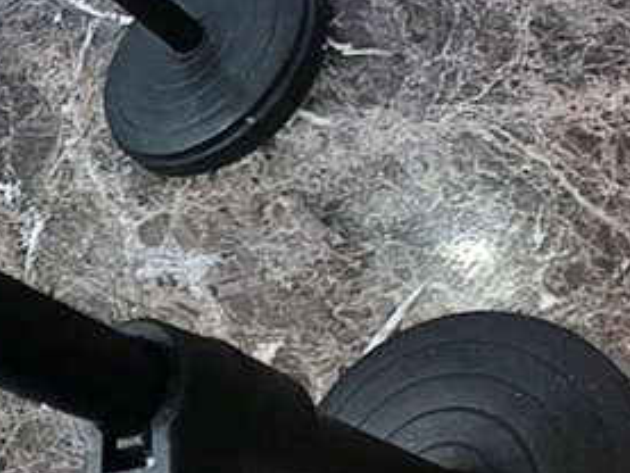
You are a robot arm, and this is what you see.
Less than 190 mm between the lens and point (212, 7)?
No.

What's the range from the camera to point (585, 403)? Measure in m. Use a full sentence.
In this image, the depth of point (585, 403) is roughly 0.194 m.

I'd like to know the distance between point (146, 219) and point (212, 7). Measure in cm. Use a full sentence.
The real-world distance between point (146, 219) and point (212, 7) is approximately 9.7 cm.

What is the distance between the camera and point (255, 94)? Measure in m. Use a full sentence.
Point (255, 94) has a depth from the camera of 0.300 m.

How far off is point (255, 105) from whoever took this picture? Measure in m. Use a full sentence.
Point (255, 105) appears at a camera distance of 0.300 m.

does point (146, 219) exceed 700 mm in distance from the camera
No.

